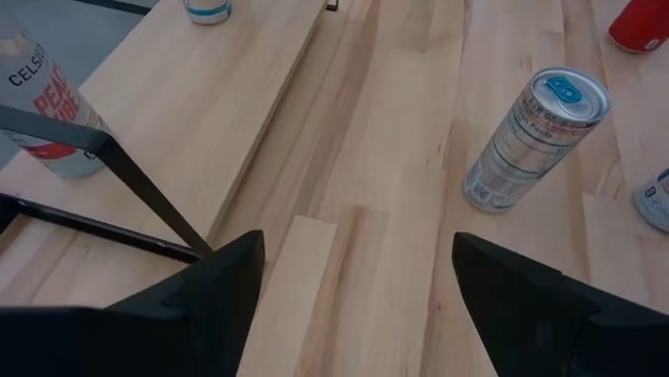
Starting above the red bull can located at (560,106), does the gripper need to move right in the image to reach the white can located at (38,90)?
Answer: no
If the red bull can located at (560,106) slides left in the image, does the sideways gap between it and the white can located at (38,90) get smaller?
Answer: yes
